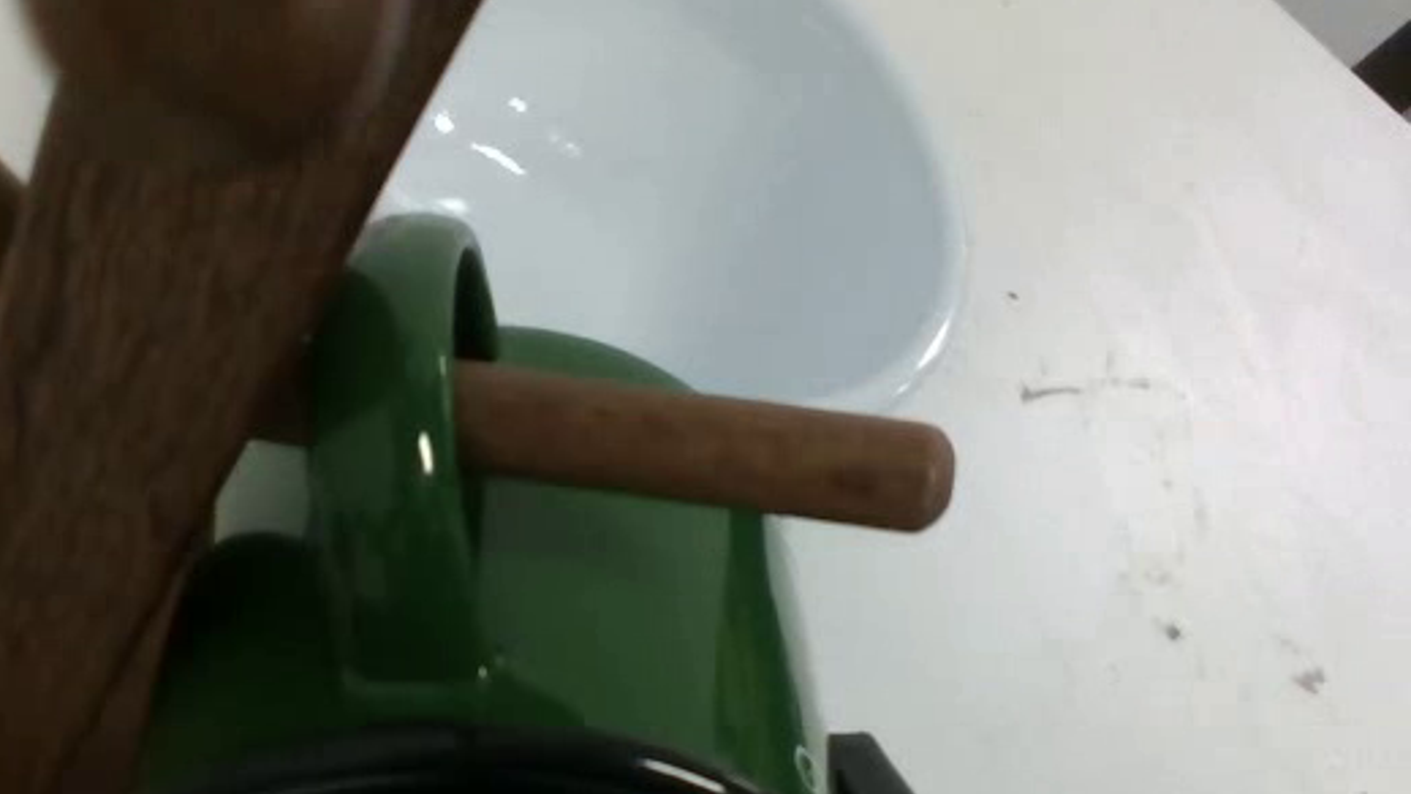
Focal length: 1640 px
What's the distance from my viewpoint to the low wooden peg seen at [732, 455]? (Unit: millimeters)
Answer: 156 millimeters.
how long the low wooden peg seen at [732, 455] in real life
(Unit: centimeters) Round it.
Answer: 5 centimeters.
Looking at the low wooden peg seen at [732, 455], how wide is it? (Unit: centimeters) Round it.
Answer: 1 centimeter.
